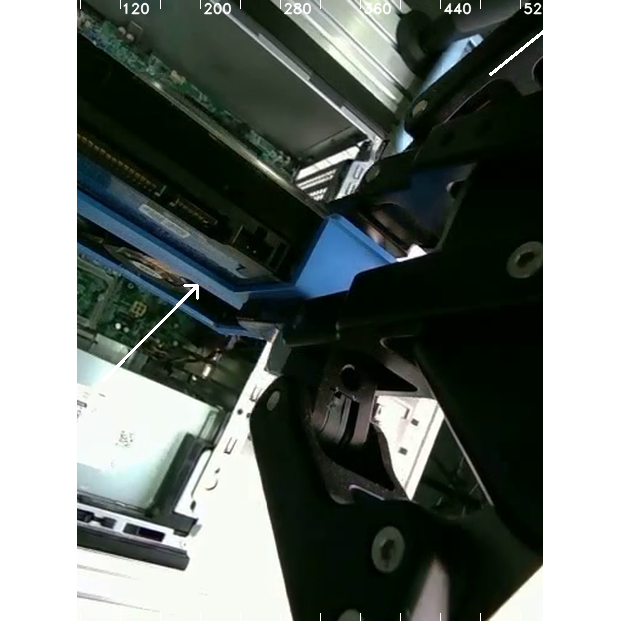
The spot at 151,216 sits 13 cm from the camera.
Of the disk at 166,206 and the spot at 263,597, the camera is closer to the disk at 166,206.
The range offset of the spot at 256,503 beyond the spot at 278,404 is 42 cm.
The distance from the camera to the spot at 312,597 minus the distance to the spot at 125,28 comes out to -34 cm.
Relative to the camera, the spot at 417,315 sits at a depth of 8 cm.
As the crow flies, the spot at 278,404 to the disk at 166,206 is 6 cm.
